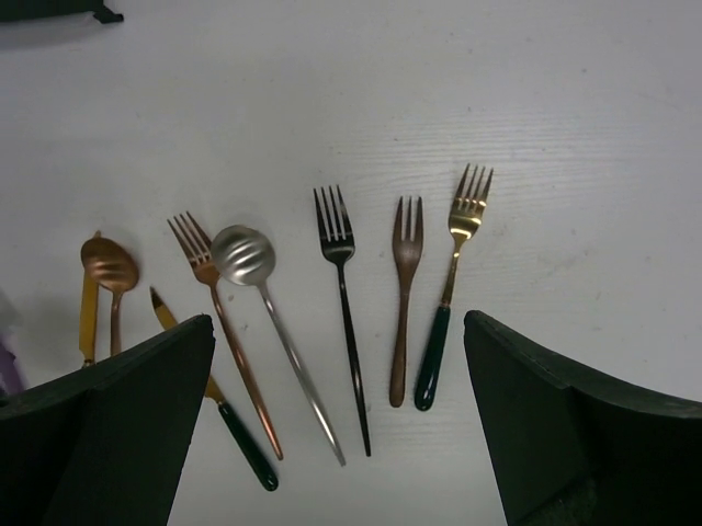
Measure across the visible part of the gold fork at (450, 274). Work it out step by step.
Actual span ≈ 18.9 cm
Opposite edges: (415, 405), (479, 168)
Apparent span = √((479 - 415)² + (405 - 168)²) = 245 px
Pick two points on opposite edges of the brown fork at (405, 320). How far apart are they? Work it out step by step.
Actual span ≈ 15.5 cm
Opposite edges: (404, 397), (408, 200)
Apparent span = √((408 - 404)² + (397 - 200)²) = 197 px
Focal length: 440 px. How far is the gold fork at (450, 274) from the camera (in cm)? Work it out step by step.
Depth = focal length × actual span / apparent span = 440 × 18.9 / 245 = 33.9 cm
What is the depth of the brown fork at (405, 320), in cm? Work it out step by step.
Depth = focal length × actual span / apparent span = 440 × 15.5 / 197 = 34.6 cm
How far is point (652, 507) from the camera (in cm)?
6.0
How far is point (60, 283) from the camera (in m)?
0.376
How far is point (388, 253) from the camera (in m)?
0.340
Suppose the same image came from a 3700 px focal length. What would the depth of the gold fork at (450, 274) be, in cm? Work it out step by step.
Depth = focal length × actual span / apparent span = 3700 × 18.9 / 245 = 285.4 cm
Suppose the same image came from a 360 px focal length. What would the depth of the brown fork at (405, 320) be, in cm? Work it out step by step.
Depth = focal length × actual span / apparent span = 360 × 15.5 / 197 = 28.3 cm
